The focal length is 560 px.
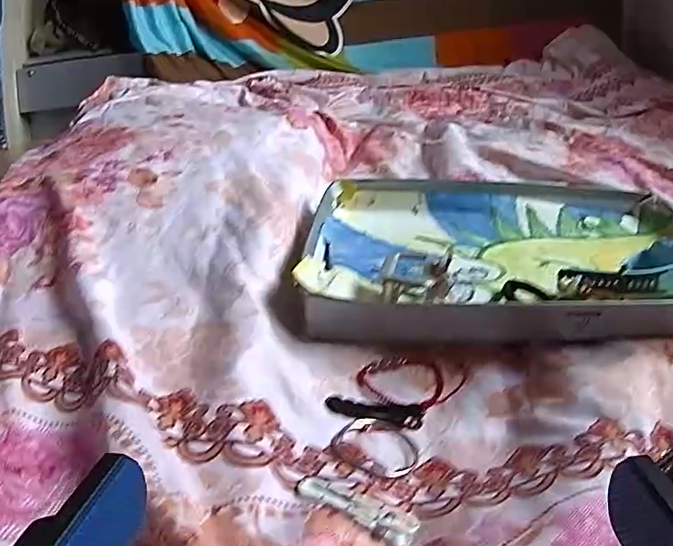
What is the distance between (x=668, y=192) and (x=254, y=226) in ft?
2.13

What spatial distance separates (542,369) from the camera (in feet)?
1.12

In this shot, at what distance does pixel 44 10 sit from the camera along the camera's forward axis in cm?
132.5

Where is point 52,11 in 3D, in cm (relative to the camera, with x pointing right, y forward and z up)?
(-82.7, 132.7, 75.9)

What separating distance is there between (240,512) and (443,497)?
10.4 centimetres

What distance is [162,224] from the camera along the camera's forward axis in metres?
0.46

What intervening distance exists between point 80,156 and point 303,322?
368 mm

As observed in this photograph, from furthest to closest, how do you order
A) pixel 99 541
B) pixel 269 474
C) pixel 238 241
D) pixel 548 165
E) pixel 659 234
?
pixel 548 165 → pixel 659 234 → pixel 238 241 → pixel 269 474 → pixel 99 541

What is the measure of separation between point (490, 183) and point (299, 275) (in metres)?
0.28

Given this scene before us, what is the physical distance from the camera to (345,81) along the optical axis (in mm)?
1370

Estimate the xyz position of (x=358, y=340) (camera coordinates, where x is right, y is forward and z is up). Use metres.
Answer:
(0.014, 0.360, -0.044)

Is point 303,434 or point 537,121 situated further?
point 537,121

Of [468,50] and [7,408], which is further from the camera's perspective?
[468,50]

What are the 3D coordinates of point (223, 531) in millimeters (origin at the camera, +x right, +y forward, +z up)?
(-48, 207, -105)

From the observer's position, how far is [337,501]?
0.790 feet

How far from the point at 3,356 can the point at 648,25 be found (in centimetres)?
205.7

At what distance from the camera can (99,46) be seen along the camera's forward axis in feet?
4.22

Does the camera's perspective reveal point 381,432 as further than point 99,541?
Yes

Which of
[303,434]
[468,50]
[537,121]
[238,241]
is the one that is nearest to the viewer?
[303,434]

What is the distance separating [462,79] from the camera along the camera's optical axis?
144.1 centimetres

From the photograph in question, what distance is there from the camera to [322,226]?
0.49m

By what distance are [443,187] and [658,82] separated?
3.698 ft

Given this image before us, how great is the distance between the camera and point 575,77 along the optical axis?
142.2 cm
